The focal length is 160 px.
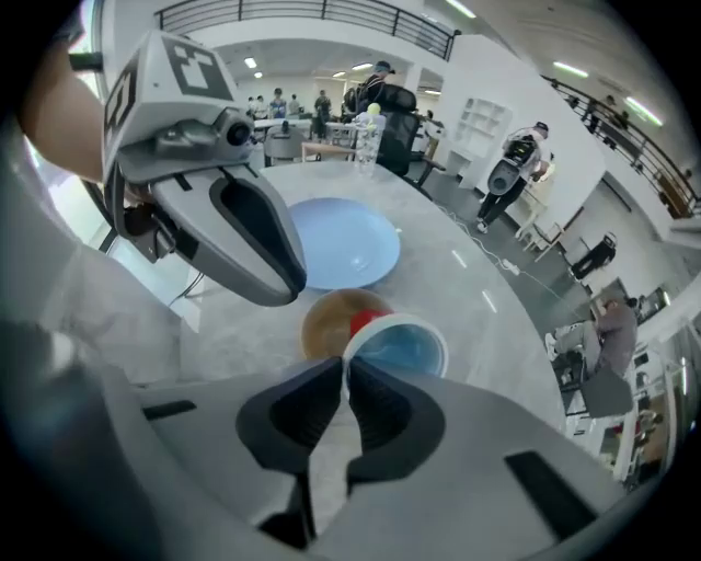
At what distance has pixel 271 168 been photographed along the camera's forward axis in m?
0.55

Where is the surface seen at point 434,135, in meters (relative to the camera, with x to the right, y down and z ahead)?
(1.877, -3.090, 2.740)

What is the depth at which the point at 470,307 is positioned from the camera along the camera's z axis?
0.28 meters

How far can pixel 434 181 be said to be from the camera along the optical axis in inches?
105.03

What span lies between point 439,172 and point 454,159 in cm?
42.7

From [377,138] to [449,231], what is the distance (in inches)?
14.50

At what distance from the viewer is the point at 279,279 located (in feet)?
0.31

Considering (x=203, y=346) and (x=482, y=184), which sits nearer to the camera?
(x=203, y=346)

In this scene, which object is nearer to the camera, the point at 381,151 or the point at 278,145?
the point at 278,145

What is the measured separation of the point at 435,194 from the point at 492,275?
258.5 centimetres

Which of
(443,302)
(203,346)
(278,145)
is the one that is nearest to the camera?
(203,346)

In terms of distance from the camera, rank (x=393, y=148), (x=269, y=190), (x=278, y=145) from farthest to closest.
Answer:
(x=393, y=148), (x=278, y=145), (x=269, y=190)

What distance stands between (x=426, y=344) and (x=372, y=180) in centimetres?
58.2

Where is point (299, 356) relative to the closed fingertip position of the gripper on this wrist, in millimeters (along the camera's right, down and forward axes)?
(-58, 54, 95)

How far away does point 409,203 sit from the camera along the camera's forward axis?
47.1cm

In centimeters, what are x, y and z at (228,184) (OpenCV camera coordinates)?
(-8.4, -6.4, 9.2)

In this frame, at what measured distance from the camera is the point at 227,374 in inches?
6.75

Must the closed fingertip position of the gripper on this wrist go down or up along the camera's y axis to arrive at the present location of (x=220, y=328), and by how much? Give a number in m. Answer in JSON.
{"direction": "down", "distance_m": 0.025}

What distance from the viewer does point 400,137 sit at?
43.54 inches

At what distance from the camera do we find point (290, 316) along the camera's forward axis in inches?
9.15

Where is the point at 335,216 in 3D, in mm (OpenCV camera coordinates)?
(-30, -136, 364)

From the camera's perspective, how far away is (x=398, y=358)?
12.4cm

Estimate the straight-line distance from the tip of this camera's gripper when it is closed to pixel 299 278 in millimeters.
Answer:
59

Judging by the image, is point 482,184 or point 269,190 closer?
point 269,190

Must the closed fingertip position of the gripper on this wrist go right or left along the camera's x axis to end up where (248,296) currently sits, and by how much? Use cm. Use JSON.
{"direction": "left", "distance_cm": 5.3}

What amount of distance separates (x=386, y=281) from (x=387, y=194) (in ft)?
1.10

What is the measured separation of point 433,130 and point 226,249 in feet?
14.81
